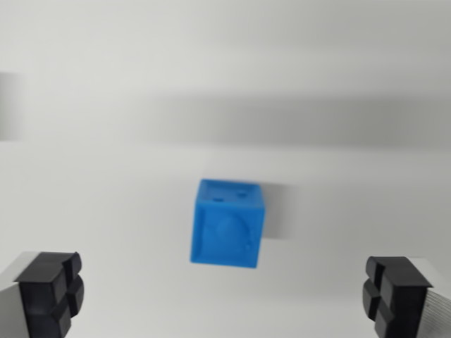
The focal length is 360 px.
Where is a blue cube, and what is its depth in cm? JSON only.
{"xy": [229, 217], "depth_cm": 27.0}
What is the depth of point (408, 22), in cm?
28.0
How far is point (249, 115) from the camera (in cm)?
29.9
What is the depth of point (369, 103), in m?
0.298
